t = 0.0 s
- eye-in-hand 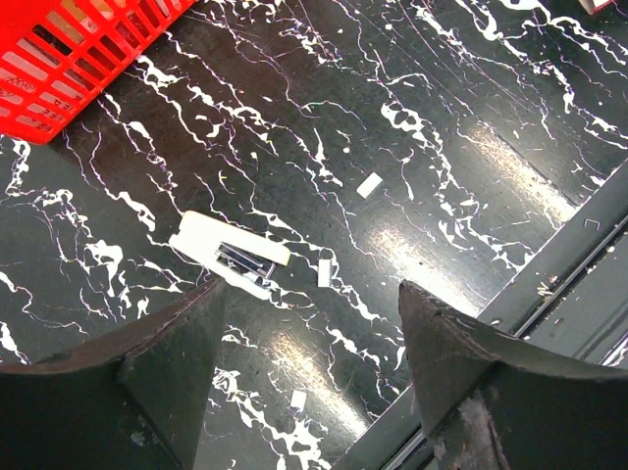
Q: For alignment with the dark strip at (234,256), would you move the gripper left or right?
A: left
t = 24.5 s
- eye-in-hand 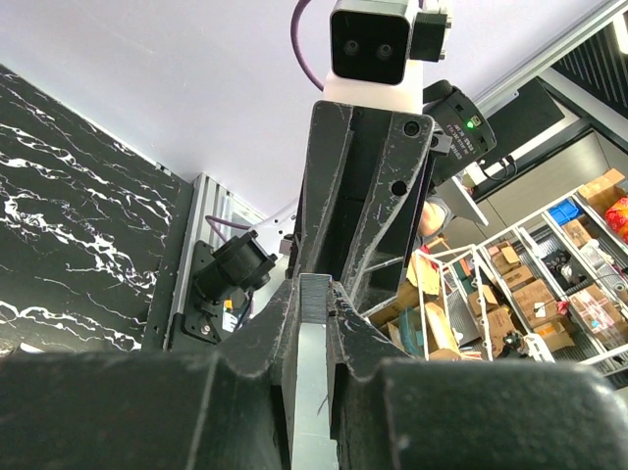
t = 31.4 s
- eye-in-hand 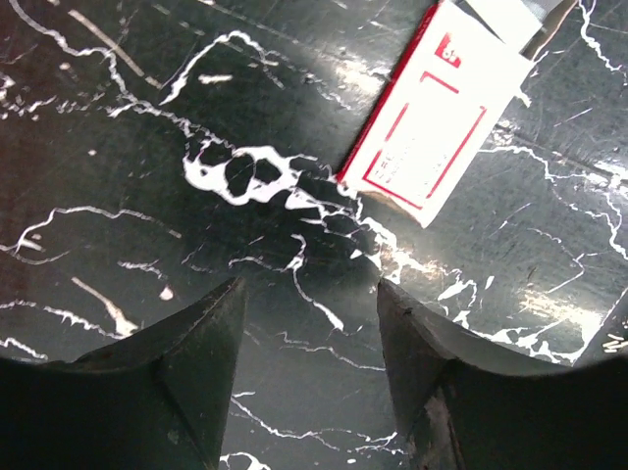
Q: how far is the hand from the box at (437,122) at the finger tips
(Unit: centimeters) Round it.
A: 8 centimeters
